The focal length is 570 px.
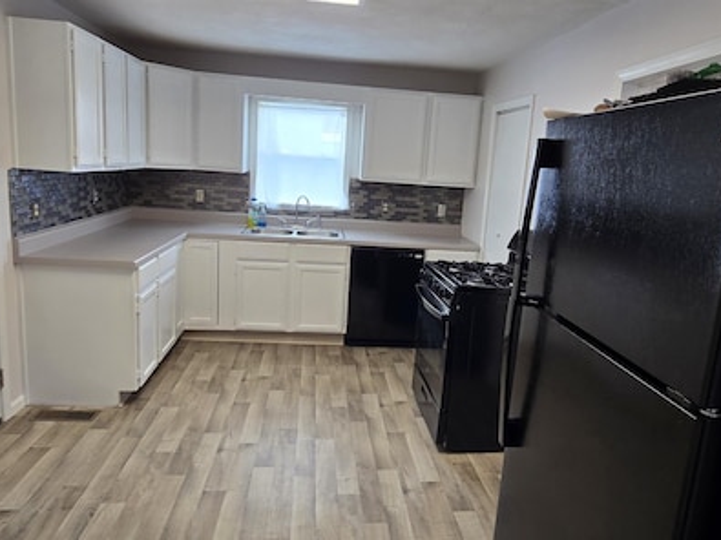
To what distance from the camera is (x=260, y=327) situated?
449 centimetres

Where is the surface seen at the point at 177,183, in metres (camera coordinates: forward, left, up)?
(4.87, 1.52, 0.73)

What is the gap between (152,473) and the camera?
2.63 m

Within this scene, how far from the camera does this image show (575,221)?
123 centimetres

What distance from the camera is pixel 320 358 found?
4.30 m

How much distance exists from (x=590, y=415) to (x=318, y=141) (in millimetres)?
4131

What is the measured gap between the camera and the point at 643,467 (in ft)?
3.13

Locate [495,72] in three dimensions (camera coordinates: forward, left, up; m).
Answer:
(4.41, -1.05, 1.53)

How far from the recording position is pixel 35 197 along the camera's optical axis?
327cm

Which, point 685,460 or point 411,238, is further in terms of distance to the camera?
point 411,238

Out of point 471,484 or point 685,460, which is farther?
point 471,484

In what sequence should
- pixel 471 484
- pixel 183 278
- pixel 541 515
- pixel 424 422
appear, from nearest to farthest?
pixel 541 515 → pixel 471 484 → pixel 424 422 → pixel 183 278

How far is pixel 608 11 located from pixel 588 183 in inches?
77.7

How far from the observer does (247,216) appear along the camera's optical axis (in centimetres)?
493

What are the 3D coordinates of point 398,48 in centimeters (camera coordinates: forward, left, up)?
(398, -27, 154)

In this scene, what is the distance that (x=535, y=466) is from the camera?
138 centimetres

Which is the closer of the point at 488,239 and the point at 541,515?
the point at 541,515

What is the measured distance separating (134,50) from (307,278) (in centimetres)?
225

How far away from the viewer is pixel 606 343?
1.07 meters

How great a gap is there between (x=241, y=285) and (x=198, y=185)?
1.07m

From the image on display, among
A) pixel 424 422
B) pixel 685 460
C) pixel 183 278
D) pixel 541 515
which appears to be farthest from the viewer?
pixel 183 278

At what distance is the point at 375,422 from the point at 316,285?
1.46 m

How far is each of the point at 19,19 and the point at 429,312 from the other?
2.54 meters
